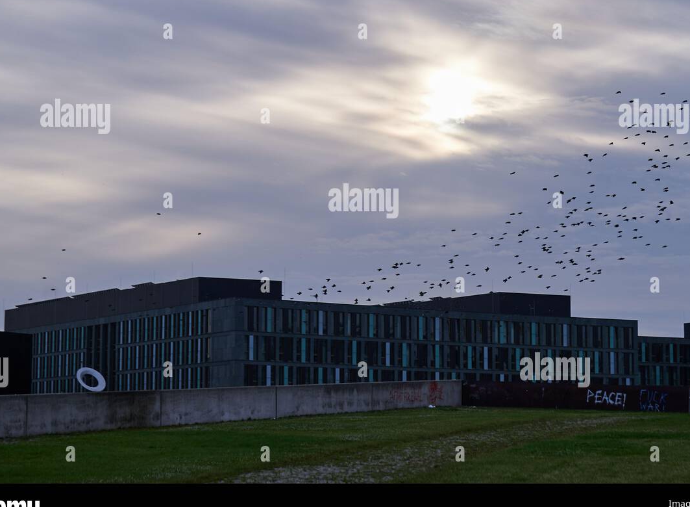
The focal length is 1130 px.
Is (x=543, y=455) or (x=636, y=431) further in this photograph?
(x=636, y=431)

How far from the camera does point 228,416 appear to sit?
170ft

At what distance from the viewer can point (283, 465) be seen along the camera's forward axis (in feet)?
98.9

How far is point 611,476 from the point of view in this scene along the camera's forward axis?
1075 inches

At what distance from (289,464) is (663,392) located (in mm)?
49296

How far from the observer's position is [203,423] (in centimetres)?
4983

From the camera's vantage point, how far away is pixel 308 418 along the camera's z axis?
54.9 meters

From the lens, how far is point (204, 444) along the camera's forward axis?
37305 millimetres

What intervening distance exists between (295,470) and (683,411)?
5281cm

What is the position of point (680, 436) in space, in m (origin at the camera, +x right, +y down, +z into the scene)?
(12.28, 6.69, 41.19)

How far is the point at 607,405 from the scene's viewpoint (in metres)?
73.6

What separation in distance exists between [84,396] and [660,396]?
141 ft

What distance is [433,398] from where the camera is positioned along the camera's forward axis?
6842 cm

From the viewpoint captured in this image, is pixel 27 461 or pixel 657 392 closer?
pixel 27 461

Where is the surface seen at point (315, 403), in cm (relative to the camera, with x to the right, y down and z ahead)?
(-152, 767, 5776)

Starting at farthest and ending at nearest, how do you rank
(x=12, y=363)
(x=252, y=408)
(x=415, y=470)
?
(x=12, y=363) → (x=252, y=408) → (x=415, y=470)

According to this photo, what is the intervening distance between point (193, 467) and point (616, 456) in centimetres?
1222

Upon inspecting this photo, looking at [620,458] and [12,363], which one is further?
[12,363]

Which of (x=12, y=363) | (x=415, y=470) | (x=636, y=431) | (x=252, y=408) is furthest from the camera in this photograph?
(x=12, y=363)

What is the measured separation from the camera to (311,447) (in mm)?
35868

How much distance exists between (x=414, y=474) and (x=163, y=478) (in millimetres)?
6085

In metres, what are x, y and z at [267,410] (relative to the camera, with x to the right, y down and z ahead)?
(-3.74, 7.52, 54.35)

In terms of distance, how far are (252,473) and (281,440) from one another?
10.7 metres
